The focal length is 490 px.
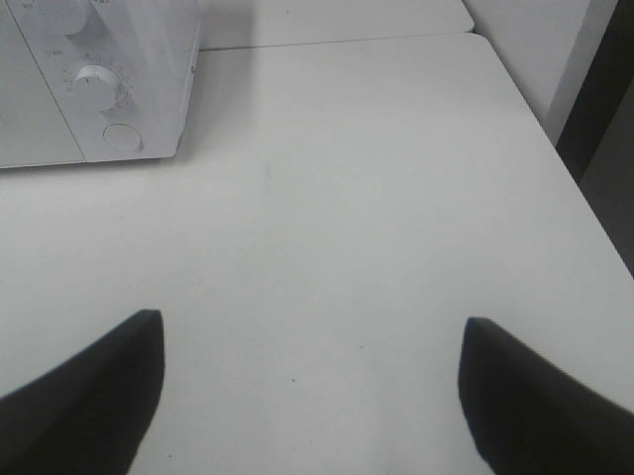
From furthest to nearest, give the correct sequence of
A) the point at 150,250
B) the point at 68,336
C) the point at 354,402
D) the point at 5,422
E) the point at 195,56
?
the point at 195,56 → the point at 150,250 → the point at 68,336 → the point at 354,402 → the point at 5,422

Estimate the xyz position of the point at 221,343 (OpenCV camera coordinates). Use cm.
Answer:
(-7.5, 9.7, 38.8)

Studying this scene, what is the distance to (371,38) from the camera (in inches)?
27.31

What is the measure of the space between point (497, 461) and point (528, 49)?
1.944ft

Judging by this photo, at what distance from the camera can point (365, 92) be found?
0.608m

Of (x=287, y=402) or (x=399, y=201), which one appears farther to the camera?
(x=399, y=201)

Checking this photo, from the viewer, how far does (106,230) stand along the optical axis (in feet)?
1.562

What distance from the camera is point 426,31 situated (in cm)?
69.8

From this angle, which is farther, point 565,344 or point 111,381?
point 565,344

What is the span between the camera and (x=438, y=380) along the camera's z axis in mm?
361

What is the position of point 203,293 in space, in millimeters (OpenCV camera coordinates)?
(-97, 63, 421)

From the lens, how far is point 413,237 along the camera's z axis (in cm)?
45.2

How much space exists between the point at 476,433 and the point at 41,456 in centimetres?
8.7

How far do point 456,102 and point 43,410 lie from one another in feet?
1.891

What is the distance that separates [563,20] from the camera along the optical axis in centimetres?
51.9

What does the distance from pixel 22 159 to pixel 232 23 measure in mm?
370

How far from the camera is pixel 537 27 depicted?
0.570m

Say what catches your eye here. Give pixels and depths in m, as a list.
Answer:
- microwave (98, 88): 0.437 m
